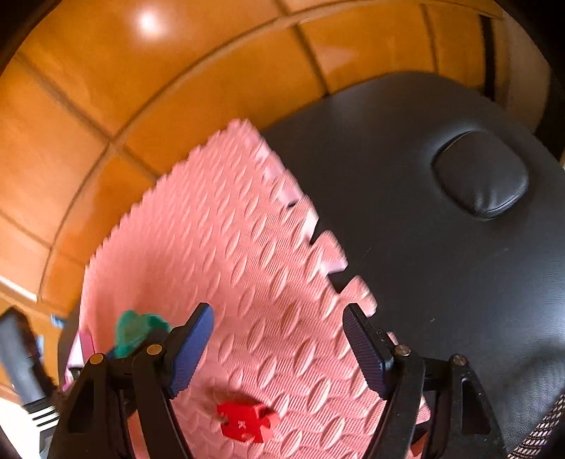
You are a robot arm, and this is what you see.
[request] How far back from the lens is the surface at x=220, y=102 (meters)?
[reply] It's 0.315 m away.
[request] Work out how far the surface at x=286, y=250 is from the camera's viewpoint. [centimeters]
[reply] Roughly 18.5 cm.
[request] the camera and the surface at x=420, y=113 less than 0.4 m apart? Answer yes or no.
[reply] Yes.
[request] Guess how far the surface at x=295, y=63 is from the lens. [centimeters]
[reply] Roughly 28.8 cm from the viewpoint.
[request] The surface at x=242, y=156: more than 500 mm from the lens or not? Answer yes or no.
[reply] No.
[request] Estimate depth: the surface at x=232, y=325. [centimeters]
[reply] Approximately 17.6 cm.
